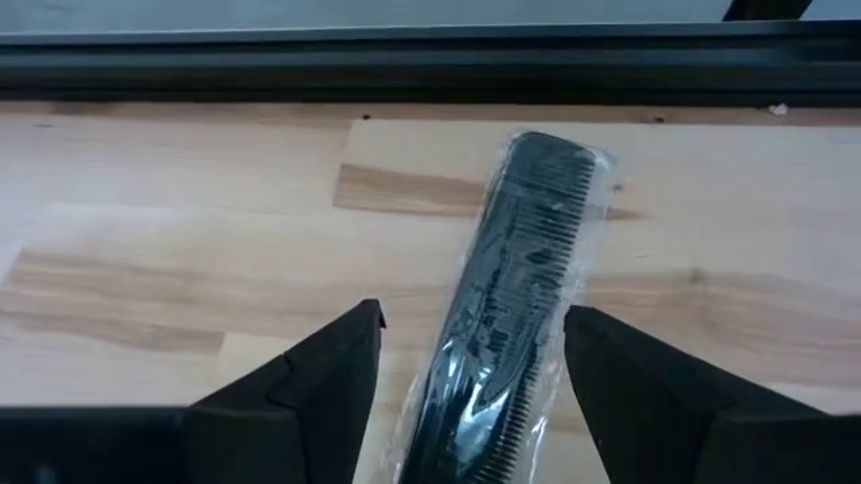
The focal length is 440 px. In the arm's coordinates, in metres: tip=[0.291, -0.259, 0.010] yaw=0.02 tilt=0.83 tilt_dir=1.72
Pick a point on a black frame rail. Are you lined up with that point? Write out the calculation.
Black frame rail: pixel (736, 62)
Going straight down, the gripper lands at: (476, 339)
Gap right in the picture ≈ 0.093 m
Gap up in the picture ≈ 0.090 m
Picture right, in the arm's axes = (cos(yaw), sin(yaw)) = (cos(0.02), sin(0.02)) = (1.000, 0.020)
Picture up, in the arm's axes = (-sin(yaw), cos(yaw)) = (-0.020, 1.000)
Move = gap right × picture right + gap up × picture up = 0.093 × (1.000, 0.020) + 0.090 × (-0.020, 1.000) = (0.091, 0.092) m
Target = tip + move = (0.291, -0.259) + (0.091, 0.092) = (0.382, -0.167) m
Length of the move = √(0.091² + 0.092²) = 0.129 m
Lined up (within 0.02 m)? 0.129 ≥ 0.02, so no
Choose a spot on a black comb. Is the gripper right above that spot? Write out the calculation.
Black comb: pixel (471, 432)
Going straight down, the gripper lands at: (476, 339)
Gap right in the picture ≈ -0.002 m
Gap up in the picture ≈ -0.025 m
Picture right, in the arm's axes = (cos(yaw), sin(yaw)) = (cos(0.02), sin(0.02)) = (1.000, 0.020)
Picture up, in the arm's axes = (-sin(yaw), cos(yaw)) = (-0.020, 1.000)
Move = gap right × picture right + gap up × picture up = -0.002 × (1.000, 0.020) + (-0.025) × (-0.020, 1.000) = (-0.002, -0.025) m
Target = tip + move = (0.291, -0.259) + (-0.002, -0.025) = (0.289, -0.284) m
Length of the move = √((-0.002)² + (-0.025)²) = 0.025 m
Lined up (within 0.02 m)? 0.025 ≥ 0.02, so no
